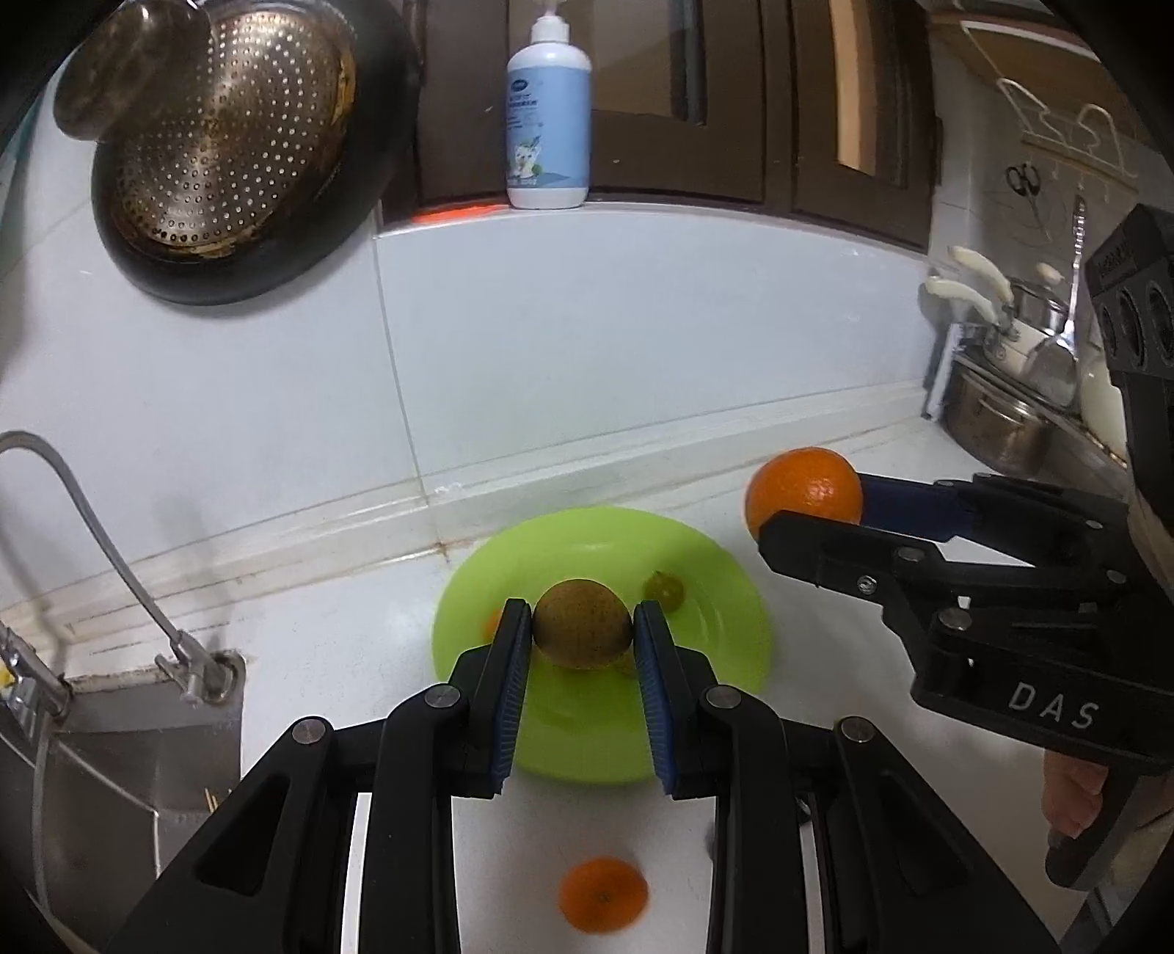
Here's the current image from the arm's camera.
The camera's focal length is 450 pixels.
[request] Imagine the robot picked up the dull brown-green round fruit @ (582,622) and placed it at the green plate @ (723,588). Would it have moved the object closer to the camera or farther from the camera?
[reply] Farther.
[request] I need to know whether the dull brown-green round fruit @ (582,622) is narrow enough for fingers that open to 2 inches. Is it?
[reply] Yep.
